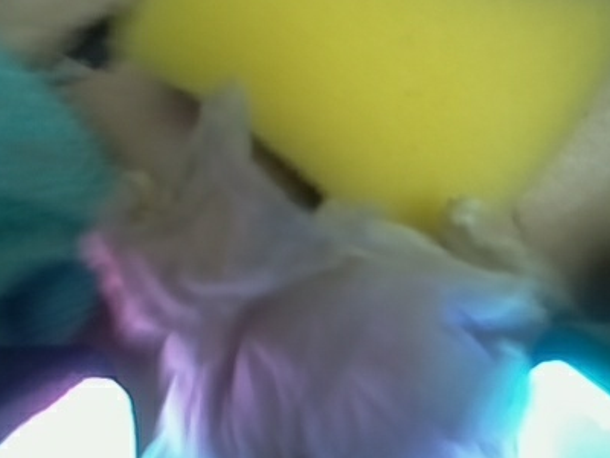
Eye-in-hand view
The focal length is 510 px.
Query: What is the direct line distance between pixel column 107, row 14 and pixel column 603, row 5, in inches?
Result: 3.2 inches
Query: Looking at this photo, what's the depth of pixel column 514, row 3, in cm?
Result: 7.9 centimeters
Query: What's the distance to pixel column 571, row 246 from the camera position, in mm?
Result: 90 millimeters
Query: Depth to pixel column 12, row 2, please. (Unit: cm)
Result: 7.5 centimeters
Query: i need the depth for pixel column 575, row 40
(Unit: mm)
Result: 81 millimeters
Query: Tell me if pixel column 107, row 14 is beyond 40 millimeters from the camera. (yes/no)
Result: Yes
